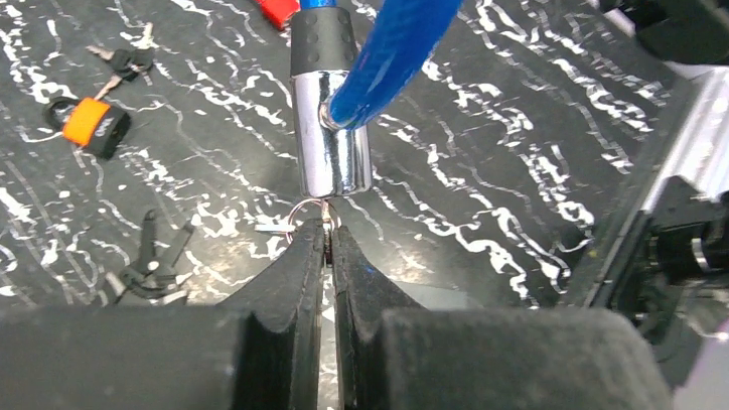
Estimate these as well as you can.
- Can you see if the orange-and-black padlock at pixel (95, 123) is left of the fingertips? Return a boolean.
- true
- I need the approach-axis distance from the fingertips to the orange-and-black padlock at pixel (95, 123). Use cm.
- 20.6 centimetres
